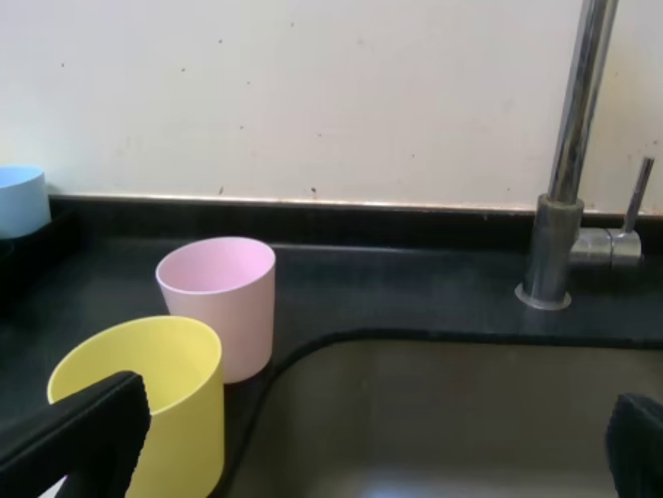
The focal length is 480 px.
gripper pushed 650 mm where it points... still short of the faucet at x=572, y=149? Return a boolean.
False
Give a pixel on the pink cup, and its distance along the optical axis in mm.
x=217, y=303, 292 mm
